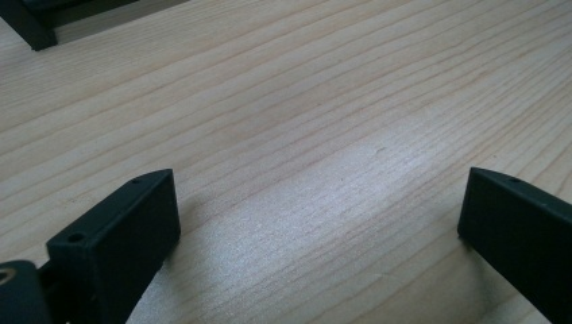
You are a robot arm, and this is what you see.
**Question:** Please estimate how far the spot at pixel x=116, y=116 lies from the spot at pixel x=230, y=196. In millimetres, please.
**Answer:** ~54 millimetres.

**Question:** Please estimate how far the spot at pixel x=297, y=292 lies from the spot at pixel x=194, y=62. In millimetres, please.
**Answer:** ~94 millimetres.

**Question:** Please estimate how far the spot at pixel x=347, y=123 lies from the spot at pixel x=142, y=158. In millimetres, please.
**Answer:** ~72 millimetres.

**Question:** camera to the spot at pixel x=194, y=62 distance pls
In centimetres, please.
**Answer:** ~11.9 centimetres.

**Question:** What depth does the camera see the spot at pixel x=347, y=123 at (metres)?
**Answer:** ~0.104 metres.

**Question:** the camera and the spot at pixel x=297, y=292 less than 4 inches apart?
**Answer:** Yes.

